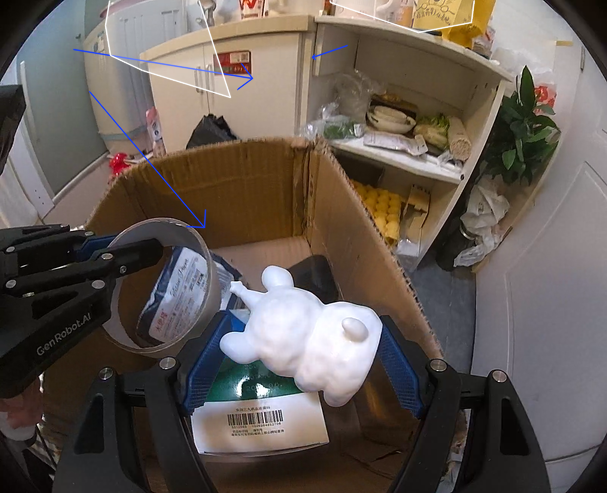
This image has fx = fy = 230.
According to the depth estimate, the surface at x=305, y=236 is 316 mm from the camera.
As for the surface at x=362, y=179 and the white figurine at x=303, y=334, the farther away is the surface at x=362, y=179.
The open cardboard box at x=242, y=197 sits 252 mm from the camera.
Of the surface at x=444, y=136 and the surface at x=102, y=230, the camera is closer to the surface at x=102, y=230.
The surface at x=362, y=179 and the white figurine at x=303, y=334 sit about 955 mm from each other.
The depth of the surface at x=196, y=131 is 614 mm.
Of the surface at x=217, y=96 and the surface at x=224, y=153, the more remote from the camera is the surface at x=217, y=96.
